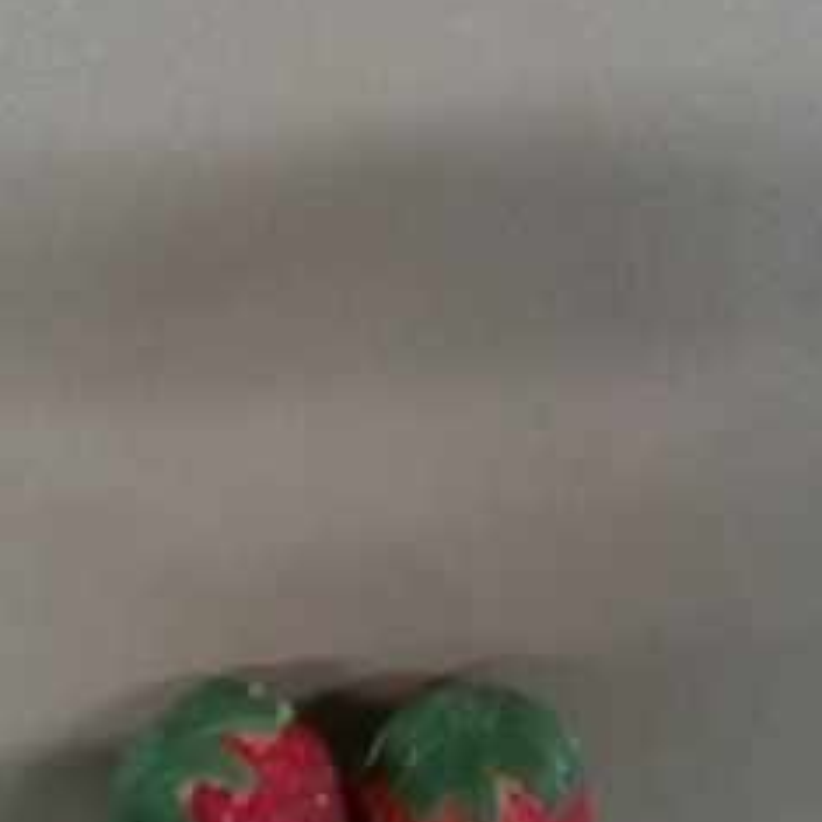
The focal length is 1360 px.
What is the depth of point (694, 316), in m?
0.177
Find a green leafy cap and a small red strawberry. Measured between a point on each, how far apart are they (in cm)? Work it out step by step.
Green leafy cap: pixel (470, 736), depth ≈ 16.9 cm
Small red strawberry: pixel (470, 806), depth ≈ 16.5 cm
Difference across the image ≈ 0.8 cm
Depth difference = 16.9 - 16.5 = 0.4 cm
Distance = sqrt(difference across the image^2 + depth difference^2) = sqrt(0.8^2 + 0.4^2) = 0.9 cm
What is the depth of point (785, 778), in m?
0.199
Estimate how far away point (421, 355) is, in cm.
17.2
